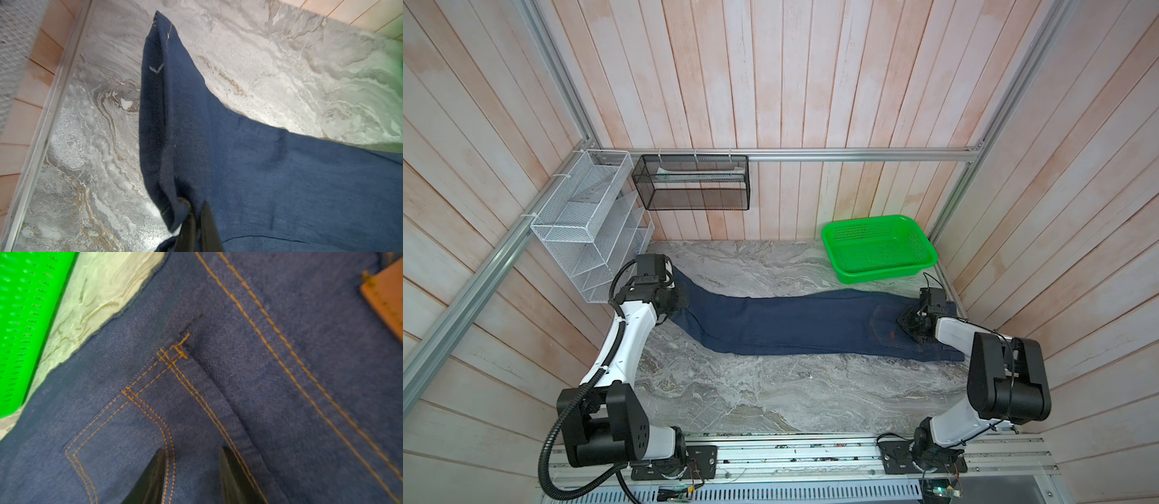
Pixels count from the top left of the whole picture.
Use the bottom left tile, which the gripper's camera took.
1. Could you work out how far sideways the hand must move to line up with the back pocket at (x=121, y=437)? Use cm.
5.6 cm left, approximately.
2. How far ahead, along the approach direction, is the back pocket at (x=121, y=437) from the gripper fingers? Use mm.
The back pocket at (x=121, y=437) is 20 mm ahead.
